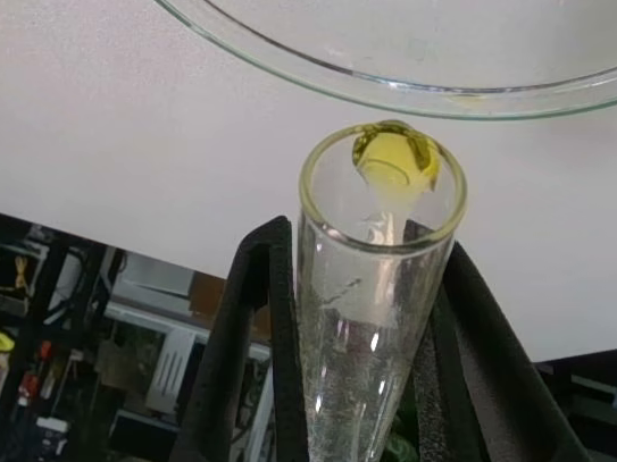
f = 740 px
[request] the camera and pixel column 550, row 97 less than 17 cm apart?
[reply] Yes
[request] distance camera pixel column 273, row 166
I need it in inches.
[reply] 11.3 in
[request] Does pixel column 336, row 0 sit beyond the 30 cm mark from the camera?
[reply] No
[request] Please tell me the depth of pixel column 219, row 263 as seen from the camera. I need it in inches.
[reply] 18.3 in
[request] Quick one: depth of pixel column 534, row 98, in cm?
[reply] 12.1 cm
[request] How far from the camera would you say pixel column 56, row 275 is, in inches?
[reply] 55.2 in
